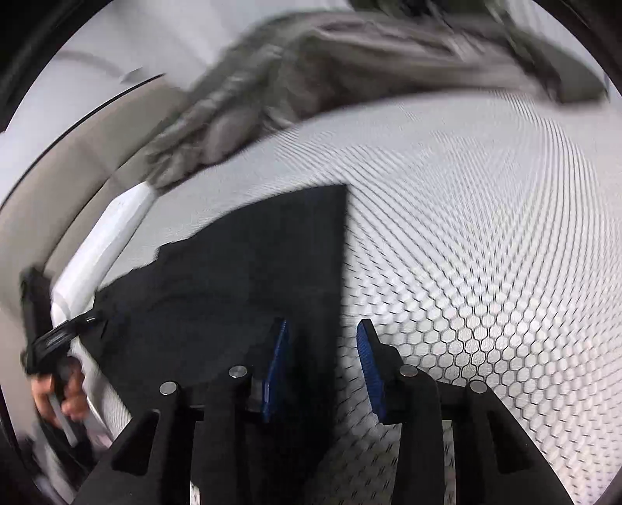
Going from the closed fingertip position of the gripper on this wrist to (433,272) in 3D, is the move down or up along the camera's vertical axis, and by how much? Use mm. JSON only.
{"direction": "up", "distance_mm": 31}

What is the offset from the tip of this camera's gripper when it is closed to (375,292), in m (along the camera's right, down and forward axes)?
(0.040, -0.016, 0.040)

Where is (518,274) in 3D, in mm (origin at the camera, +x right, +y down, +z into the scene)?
(144, 7, 124)

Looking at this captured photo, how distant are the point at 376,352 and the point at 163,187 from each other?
0.901 m

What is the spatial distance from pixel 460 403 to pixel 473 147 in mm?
294

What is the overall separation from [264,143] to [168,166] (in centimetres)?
35.9

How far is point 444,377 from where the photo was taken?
0.373 feet

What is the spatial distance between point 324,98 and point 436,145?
0.376 metres

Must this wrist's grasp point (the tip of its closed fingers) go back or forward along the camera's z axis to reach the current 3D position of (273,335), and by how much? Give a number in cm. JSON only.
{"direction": "back", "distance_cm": 2.8}

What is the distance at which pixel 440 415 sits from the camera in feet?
0.172

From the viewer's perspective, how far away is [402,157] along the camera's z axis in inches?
10.41

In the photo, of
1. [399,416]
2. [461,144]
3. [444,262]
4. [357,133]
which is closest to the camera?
[399,416]

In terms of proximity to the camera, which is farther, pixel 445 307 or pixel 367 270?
pixel 367 270

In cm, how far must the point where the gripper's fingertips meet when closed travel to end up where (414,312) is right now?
6.6

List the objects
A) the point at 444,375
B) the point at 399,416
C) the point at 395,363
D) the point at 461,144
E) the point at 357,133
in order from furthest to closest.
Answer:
1. the point at 357,133
2. the point at 461,144
3. the point at 444,375
4. the point at 395,363
5. the point at 399,416

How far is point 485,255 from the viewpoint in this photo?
145 millimetres

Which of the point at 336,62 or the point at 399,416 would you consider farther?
the point at 336,62

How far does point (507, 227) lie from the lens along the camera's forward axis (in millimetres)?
147

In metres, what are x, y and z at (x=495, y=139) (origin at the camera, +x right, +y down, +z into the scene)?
(0.235, -0.167, 0.214)

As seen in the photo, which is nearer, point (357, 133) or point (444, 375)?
point (444, 375)

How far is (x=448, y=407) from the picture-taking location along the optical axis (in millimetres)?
60

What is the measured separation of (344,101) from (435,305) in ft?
1.855

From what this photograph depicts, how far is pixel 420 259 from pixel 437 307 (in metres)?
0.043

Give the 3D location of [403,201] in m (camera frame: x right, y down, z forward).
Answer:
(0.083, -0.062, 0.215)

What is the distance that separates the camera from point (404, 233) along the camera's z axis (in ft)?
0.627

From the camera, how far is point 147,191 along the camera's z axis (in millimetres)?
680

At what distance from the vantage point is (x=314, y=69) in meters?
0.404
